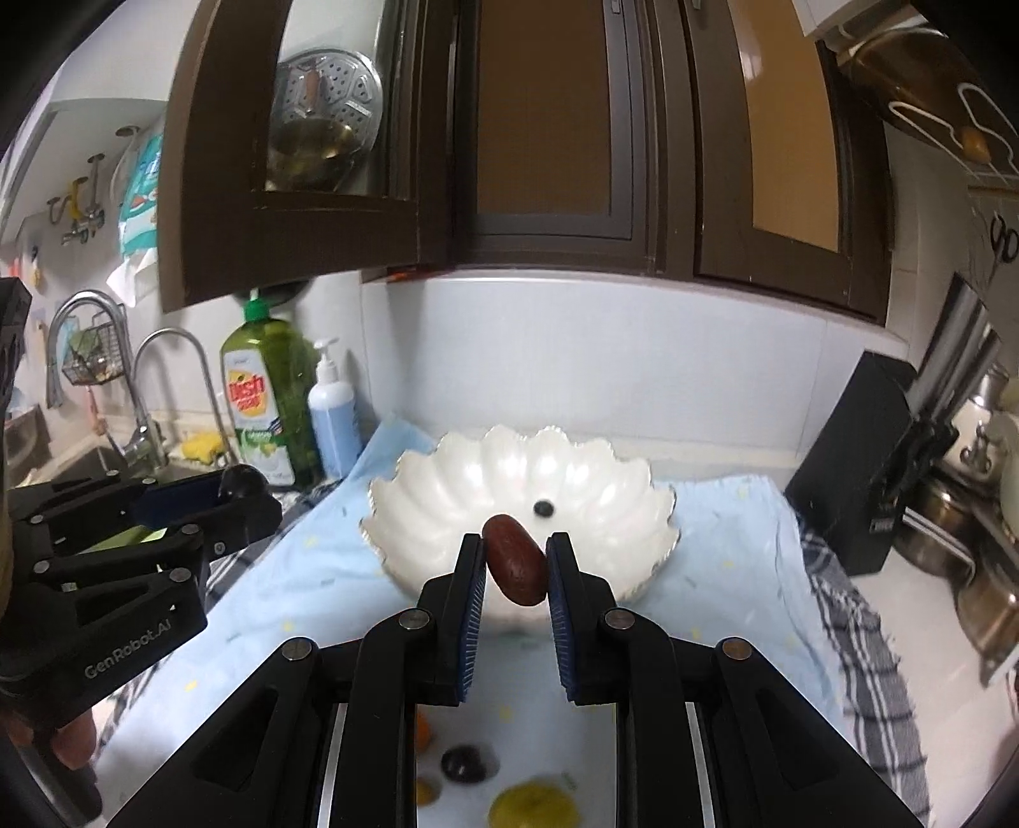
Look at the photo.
(1) In this picture, how far from the camera is the reddish-brown oblong fruit?
Solution: about 114 millimetres
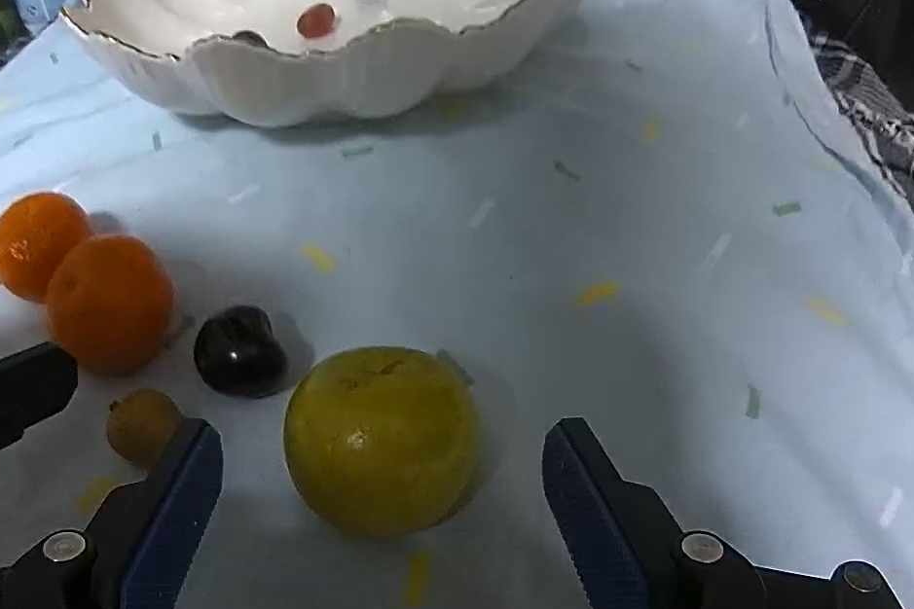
(2) In this picture, how far from the camera is the yellow-green apple?
Solution: about 127 millimetres
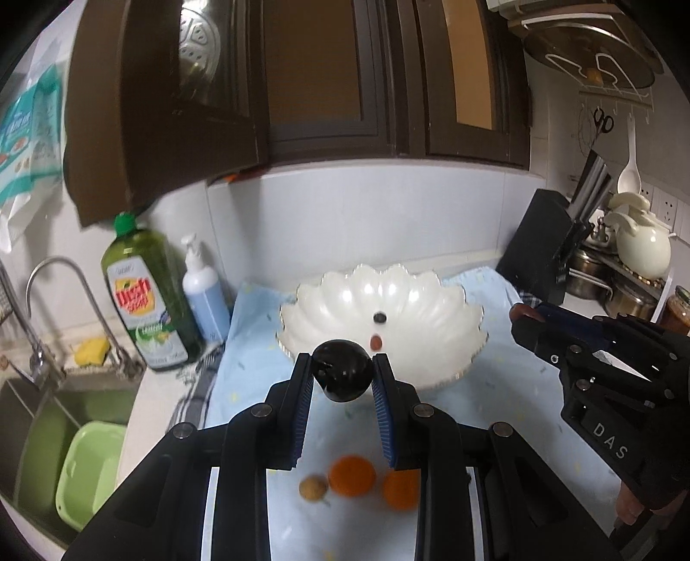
(3) In this picture, how far from the camera is the blue cloth?
Solution: about 404 millimetres
